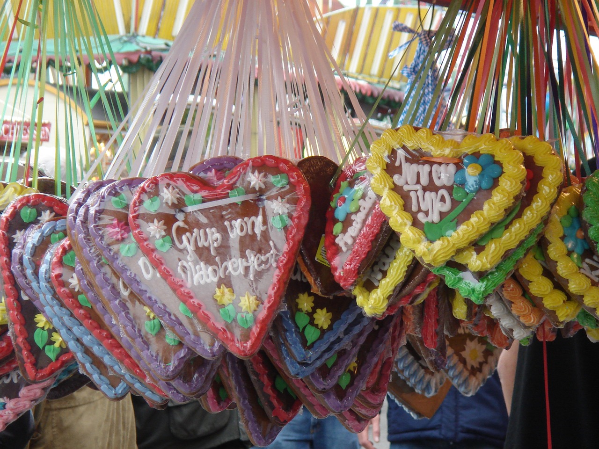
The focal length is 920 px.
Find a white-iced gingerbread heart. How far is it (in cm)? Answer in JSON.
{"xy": [226, 242], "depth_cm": 74.4}
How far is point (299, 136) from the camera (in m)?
1.031
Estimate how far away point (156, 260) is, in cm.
73.9
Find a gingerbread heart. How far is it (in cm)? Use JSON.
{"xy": [121, 289], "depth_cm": 75.6}
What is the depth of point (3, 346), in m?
0.838
